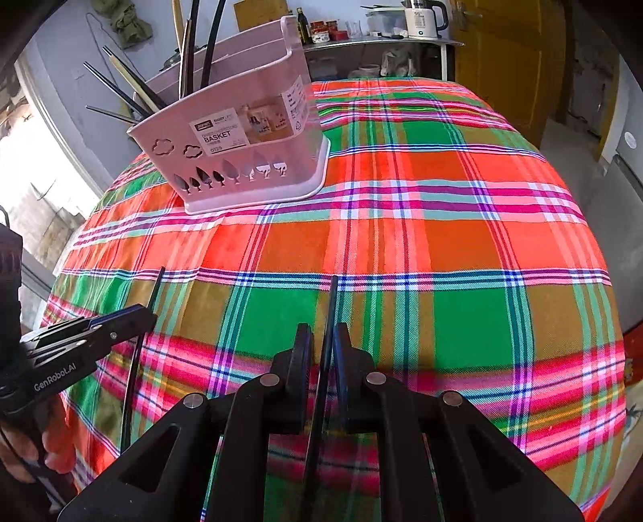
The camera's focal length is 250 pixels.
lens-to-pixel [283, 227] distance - 6.9 inches
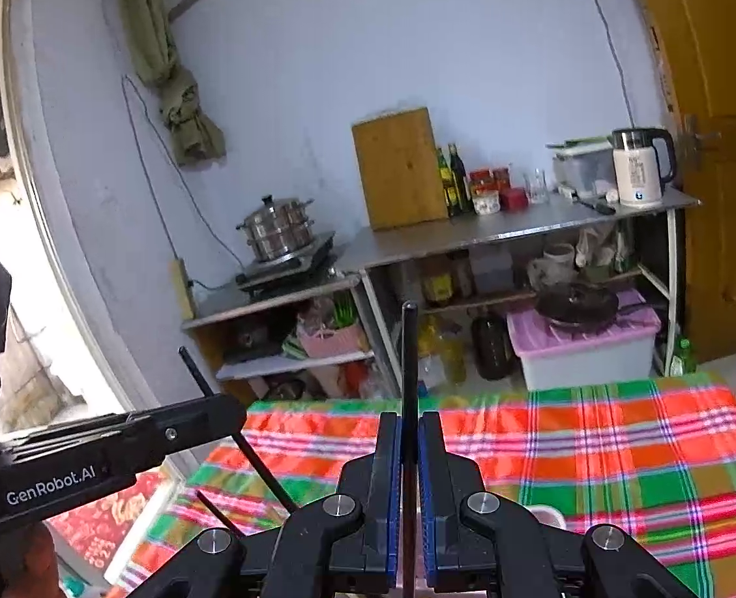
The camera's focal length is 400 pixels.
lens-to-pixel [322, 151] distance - 62.4 inches
